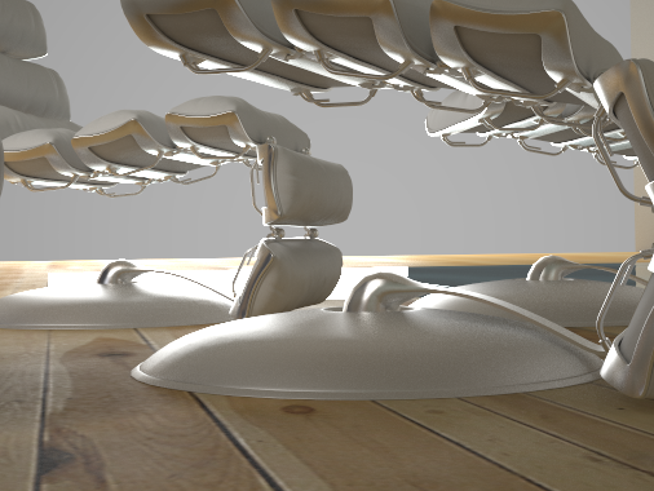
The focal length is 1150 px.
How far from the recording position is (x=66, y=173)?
1995 mm

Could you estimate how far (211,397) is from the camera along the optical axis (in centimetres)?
110

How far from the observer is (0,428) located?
94cm

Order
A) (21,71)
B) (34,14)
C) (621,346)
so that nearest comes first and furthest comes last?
(621,346), (21,71), (34,14)

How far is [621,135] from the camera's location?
6.55 feet

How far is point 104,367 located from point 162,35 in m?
0.42

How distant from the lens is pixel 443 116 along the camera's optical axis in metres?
2.20

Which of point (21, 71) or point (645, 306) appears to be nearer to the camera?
point (645, 306)

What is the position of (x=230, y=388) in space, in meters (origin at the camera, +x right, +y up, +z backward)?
(-0.09, -0.14, -1.12)

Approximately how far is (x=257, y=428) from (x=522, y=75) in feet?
1.54

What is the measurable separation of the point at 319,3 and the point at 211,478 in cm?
50

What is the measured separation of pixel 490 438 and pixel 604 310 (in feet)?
0.85

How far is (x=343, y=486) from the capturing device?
2.32 ft

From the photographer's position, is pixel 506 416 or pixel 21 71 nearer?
pixel 506 416

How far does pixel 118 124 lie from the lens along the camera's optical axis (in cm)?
189

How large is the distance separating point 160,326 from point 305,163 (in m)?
0.37

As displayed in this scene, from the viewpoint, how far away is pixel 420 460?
78 cm

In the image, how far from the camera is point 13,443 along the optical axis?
34.1 inches

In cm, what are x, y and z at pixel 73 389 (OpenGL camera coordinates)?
(-26, -14, -117)

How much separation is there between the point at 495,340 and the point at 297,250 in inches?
34.9

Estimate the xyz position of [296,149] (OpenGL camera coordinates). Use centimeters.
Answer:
(-6, 19, -226)

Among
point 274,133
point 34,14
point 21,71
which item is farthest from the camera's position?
point 34,14

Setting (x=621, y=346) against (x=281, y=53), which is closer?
(x=621, y=346)
